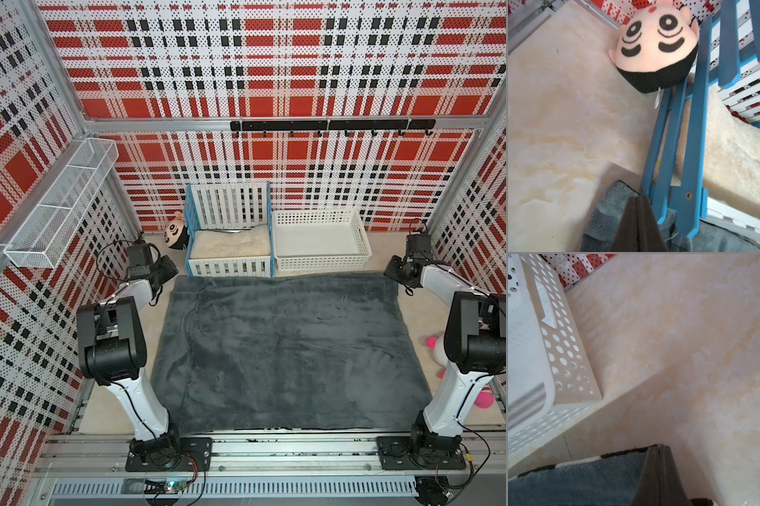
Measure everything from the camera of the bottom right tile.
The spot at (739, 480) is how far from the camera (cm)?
about 12.8 centimetres
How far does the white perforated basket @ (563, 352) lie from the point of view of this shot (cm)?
about 16.6 centimetres
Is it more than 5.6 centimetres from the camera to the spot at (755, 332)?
yes
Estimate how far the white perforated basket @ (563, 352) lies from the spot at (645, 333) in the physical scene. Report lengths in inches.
about 3.9 inches
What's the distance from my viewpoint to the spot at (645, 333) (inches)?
about 7.5 inches
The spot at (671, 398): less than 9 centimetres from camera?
no
